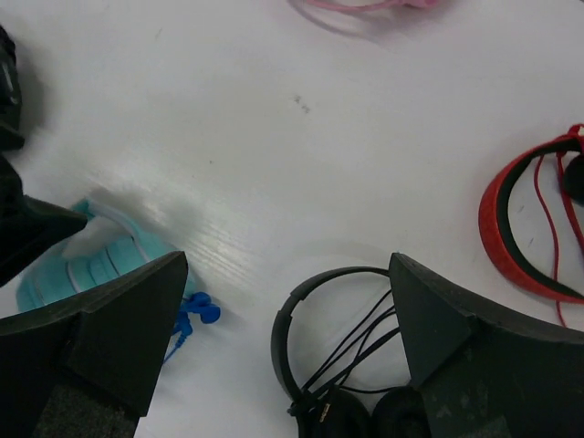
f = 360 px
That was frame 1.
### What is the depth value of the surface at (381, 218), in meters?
0.364 m.

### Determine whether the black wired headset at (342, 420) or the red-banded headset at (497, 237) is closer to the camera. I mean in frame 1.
The black wired headset.

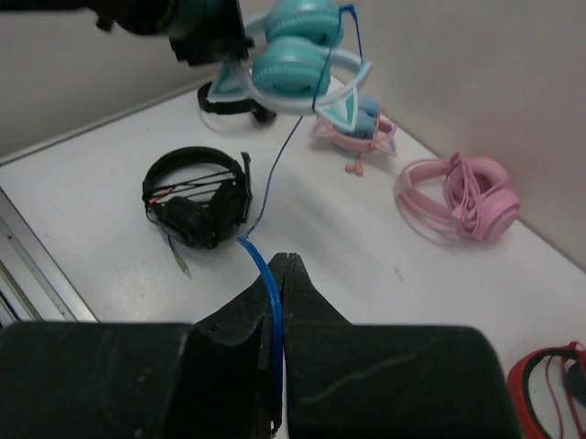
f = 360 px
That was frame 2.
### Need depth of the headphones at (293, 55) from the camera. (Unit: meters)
0.371 m.

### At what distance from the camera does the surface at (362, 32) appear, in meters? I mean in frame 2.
0.758 m.

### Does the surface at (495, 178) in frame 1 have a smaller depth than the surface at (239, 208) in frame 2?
Yes.

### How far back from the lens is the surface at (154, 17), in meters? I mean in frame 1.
0.391 m.

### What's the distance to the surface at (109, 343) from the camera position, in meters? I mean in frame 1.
0.091 m.

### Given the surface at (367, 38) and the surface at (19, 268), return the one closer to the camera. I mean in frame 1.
The surface at (19, 268).

